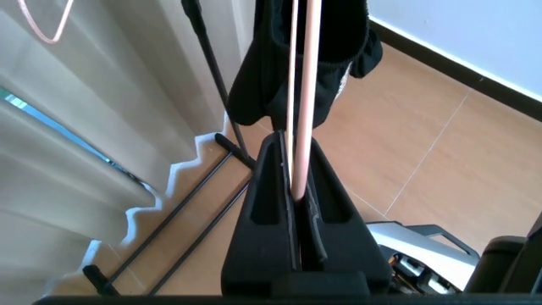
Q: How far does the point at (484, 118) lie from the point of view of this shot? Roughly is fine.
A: 50 in
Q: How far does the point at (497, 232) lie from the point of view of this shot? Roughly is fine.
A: 41 in
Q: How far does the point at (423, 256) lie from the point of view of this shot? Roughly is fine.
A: 32 in
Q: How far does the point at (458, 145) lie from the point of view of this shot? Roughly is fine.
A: 48 in
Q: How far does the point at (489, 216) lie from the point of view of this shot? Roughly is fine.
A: 42 in
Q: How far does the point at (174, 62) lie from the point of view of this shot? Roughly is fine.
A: 35 in
